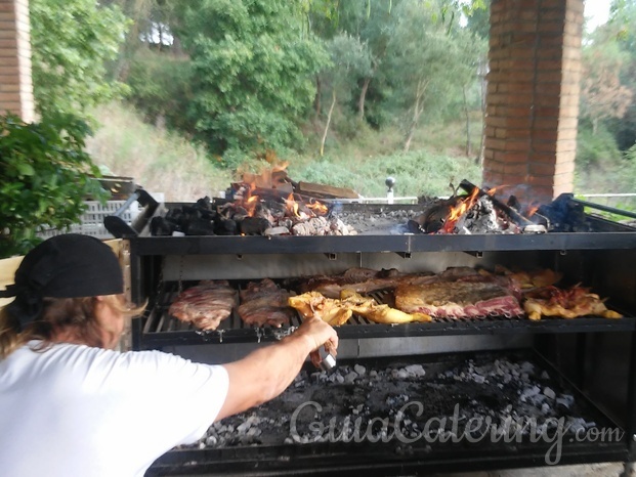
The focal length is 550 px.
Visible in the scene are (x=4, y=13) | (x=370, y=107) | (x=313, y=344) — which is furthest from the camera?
(x=370, y=107)

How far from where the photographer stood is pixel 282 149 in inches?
599

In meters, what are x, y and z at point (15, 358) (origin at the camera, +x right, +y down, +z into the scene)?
(-0.86, 0.34, 1.55)

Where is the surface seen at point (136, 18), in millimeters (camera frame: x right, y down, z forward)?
(-5519, -6688, 16594)

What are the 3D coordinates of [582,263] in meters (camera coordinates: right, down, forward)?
(1.91, 0.18, 3.94)

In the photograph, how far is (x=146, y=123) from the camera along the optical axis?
15.7 metres

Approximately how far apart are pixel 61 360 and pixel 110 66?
54.9ft

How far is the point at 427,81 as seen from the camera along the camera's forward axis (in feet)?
54.5

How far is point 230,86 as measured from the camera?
1445cm

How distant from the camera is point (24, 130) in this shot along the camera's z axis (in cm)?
317

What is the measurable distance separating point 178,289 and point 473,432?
2215mm

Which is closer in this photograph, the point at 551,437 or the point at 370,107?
the point at 551,437

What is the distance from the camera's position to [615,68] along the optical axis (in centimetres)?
1408

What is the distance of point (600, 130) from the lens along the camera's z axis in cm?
1449

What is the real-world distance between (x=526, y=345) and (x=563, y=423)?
95 cm

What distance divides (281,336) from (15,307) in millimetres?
1639

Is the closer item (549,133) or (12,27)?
(549,133)

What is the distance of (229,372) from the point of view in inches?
72.8

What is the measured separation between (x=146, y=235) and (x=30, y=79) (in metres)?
5.08

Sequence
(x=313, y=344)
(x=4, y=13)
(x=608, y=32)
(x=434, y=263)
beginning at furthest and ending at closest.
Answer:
(x=608, y=32)
(x=4, y=13)
(x=434, y=263)
(x=313, y=344)

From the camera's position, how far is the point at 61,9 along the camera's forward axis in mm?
9547

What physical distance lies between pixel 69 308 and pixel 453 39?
642 inches

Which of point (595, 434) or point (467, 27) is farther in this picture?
point (467, 27)
